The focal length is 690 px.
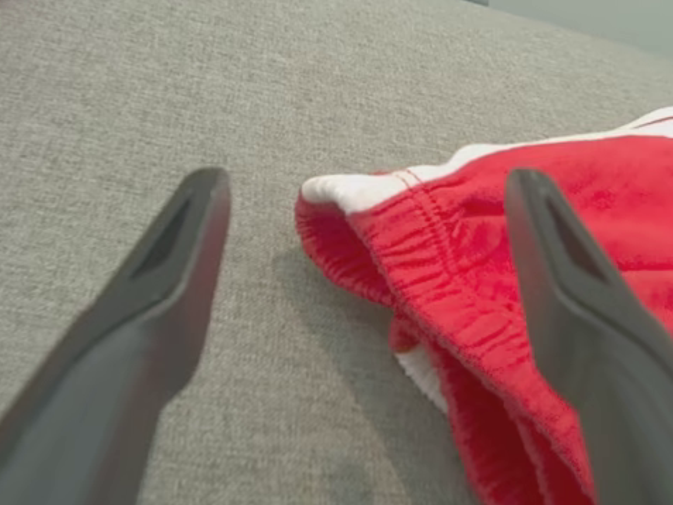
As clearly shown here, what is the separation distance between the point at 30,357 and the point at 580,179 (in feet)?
0.514

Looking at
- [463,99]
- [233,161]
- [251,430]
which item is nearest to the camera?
[251,430]

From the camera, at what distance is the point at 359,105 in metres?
0.240

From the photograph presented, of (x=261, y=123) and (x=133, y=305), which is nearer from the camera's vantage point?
(x=133, y=305)

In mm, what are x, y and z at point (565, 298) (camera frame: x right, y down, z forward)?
(27, 5, 81)

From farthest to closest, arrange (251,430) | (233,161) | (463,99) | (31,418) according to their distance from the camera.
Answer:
(463,99), (233,161), (251,430), (31,418)

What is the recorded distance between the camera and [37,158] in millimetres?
182

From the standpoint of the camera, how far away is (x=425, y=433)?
0.539ft

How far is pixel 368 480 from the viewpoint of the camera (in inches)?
6.08

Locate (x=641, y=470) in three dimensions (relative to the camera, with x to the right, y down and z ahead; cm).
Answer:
(2.9, 2.0, 6.8)

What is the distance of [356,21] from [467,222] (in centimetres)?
16.0

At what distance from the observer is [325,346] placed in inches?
6.74

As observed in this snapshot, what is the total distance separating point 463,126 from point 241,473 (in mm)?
153

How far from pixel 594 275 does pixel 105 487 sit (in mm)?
58

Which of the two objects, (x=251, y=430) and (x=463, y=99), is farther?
(x=463, y=99)

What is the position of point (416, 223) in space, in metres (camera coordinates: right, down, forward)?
(0.018, -0.007, 0.153)

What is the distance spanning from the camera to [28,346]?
0.494 feet

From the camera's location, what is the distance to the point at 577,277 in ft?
0.272

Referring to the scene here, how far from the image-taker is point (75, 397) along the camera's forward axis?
0.068 meters

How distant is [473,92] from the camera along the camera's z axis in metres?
0.269

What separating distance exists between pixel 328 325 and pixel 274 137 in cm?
6.9

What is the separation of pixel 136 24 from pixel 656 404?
215mm
